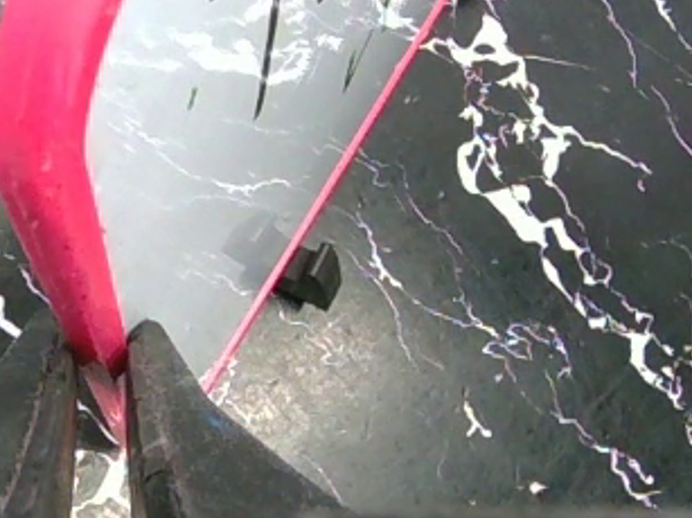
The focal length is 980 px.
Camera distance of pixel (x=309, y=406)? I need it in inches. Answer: 14.0 in from the camera.
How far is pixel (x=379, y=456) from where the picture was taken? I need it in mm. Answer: Depth: 366 mm.
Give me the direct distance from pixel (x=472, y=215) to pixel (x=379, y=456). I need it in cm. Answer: roughly 10.0 cm
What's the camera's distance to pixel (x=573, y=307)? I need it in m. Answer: 0.412 m from the camera.
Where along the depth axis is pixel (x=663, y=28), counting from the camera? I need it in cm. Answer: It's roughly 45.3 cm from the lens.
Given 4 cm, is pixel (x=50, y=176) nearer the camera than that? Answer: nope
